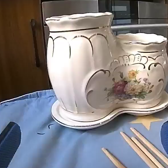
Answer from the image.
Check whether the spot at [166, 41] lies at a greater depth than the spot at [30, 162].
yes
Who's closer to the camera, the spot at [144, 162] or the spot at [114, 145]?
the spot at [144, 162]
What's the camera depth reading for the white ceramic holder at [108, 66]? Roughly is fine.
about 196 mm
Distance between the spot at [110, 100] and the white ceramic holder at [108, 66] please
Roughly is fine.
about 51 mm
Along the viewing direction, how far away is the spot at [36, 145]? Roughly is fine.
about 205 mm
